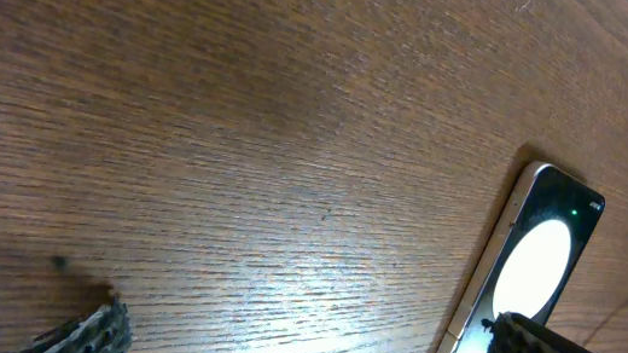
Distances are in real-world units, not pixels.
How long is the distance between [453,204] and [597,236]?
0.134m

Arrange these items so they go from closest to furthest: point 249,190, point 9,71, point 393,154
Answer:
point 9,71 → point 249,190 → point 393,154

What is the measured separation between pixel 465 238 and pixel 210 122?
114mm

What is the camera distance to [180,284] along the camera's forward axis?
0.334ft

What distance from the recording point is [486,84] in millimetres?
140

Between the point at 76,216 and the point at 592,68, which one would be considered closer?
the point at 76,216

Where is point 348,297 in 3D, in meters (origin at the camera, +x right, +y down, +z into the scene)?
(0.012, 0.042, 0.134)

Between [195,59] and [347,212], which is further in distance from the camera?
[347,212]

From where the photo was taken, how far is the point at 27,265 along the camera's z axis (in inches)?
3.27

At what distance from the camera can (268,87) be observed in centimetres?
10.0

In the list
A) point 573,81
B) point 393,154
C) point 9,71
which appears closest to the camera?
point 9,71

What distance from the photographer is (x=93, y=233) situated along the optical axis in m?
0.088

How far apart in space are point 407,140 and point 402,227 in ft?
0.103

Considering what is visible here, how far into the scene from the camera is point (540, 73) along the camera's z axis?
0.154 meters

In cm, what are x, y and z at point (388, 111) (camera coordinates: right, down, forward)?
(2.3, -2.0, 12.1)

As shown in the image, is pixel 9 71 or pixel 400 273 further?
pixel 400 273

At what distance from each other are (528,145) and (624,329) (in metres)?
0.237

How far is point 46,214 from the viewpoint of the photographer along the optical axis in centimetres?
8.3

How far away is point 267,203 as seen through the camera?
0.356 ft

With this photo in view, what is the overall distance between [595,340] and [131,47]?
333mm

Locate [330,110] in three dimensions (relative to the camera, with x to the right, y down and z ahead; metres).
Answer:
(0.005, -0.018, 0.111)

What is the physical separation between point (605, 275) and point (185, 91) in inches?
10.88

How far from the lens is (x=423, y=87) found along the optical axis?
0.126m
